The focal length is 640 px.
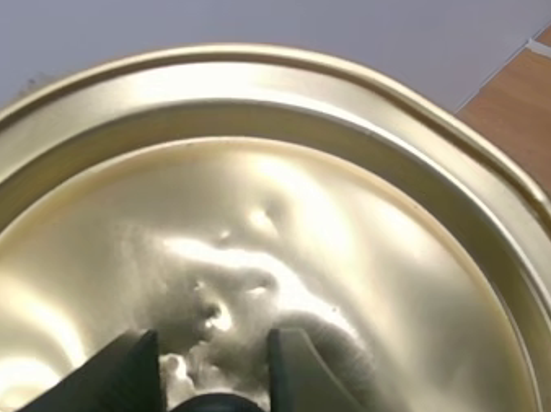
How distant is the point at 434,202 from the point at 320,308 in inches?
1.41

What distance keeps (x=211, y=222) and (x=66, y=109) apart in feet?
0.14

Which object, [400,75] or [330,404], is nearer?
[330,404]

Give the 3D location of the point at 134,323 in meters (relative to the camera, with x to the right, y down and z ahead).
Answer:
(-0.032, 0.027, 0.146)

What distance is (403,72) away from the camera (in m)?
0.50

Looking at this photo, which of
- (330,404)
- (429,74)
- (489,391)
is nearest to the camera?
(330,404)

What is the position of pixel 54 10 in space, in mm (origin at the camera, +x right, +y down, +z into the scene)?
(-111, -99, 317)

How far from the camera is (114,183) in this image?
0.15 metres

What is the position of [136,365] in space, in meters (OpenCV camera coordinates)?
(-0.024, 0.027, 0.110)

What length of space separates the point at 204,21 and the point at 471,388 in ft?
0.95

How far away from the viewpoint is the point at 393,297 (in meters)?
0.14

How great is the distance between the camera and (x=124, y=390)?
102 mm

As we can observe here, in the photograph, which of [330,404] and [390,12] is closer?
[330,404]

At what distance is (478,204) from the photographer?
0.459 ft

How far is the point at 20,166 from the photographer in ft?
0.48

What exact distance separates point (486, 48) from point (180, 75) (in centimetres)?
46.9

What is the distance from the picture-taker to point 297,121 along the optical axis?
14.8 centimetres

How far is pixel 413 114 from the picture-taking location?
0.14m

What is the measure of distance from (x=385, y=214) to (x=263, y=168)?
0.101 ft

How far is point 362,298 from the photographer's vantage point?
0.478ft

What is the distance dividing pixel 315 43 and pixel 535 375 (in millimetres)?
331

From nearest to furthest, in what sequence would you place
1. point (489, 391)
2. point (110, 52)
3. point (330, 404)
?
point (330, 404)
point (489, 391)
point (110, 52)

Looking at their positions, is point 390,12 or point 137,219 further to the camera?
point 390,12
